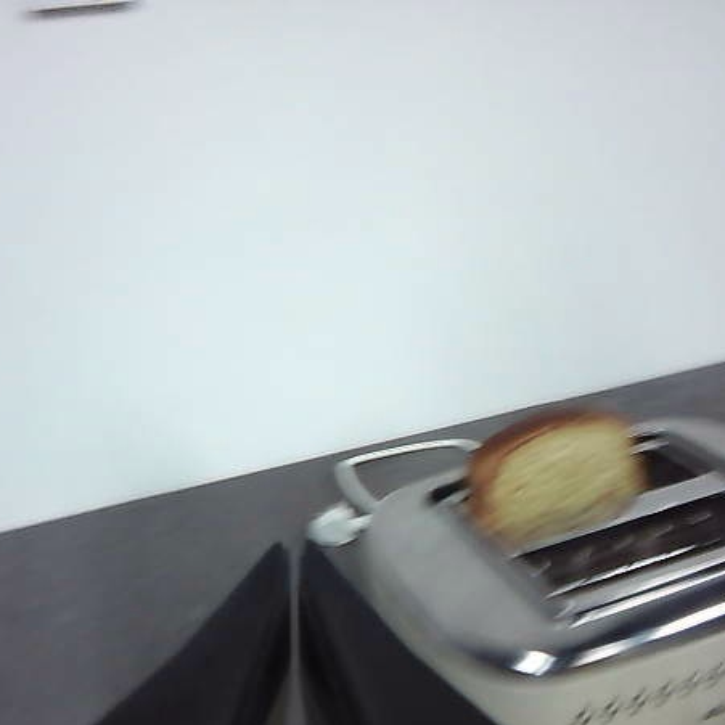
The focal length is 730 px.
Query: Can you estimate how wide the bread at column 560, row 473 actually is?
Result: I'd put it at 6.4cm.
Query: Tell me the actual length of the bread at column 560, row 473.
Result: Approximately 9.4cm.
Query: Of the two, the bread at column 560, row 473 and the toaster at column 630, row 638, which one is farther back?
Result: Probably the bread.
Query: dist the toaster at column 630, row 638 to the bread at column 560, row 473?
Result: Looks like 10.4cm.
